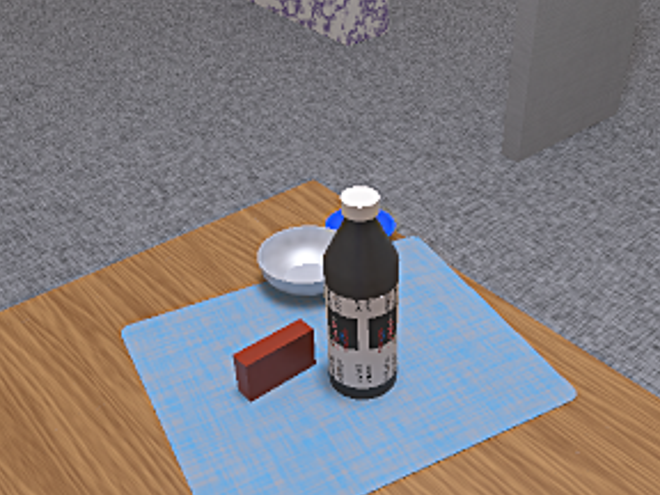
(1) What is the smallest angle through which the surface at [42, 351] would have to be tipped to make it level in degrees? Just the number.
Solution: 0
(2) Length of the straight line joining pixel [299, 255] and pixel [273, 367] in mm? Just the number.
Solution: 196
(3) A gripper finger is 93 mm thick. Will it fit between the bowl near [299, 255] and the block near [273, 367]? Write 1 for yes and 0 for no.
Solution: 0
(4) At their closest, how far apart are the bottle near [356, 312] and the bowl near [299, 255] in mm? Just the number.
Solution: 75
